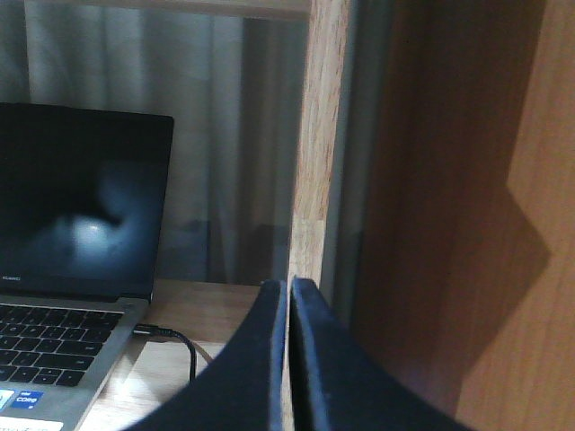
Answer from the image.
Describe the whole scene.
An open silver laptop with a dark screen sits on a light wooden surface at the left, with a black cable plugged into its side. A pale wooden post stands near the middle in front of a grey-blue curtain, and a reddish-brown wooden panel fills the right side. The dark tips of a gripper reach up from the bottom of the view.
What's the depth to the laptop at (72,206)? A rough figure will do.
About 20 inches.
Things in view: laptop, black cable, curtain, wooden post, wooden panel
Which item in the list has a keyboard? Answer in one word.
Laptop
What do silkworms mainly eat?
Mulberry leaves
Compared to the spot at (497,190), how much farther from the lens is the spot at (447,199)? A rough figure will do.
Just about 3 inches.
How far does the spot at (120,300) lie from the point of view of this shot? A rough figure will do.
The spot at (120,300) sits about 19 inches away.
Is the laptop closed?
No, it's open.
